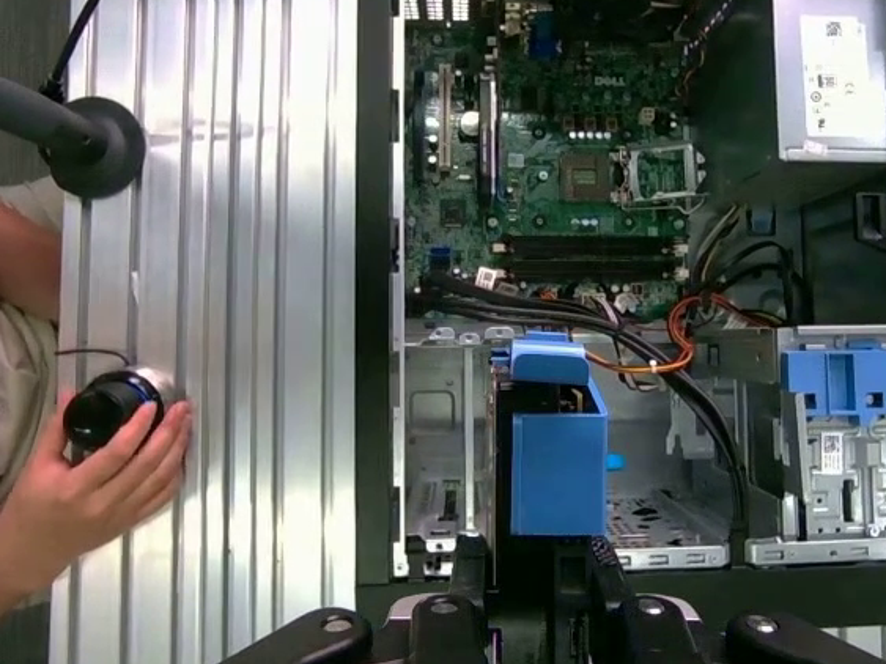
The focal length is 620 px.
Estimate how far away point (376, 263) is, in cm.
35.0
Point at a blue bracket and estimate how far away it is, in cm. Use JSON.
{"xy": [861, 383], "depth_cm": 36.9}
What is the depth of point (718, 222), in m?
0.52
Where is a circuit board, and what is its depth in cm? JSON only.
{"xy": [583, 216], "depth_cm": 52.0}
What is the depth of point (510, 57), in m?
0.52
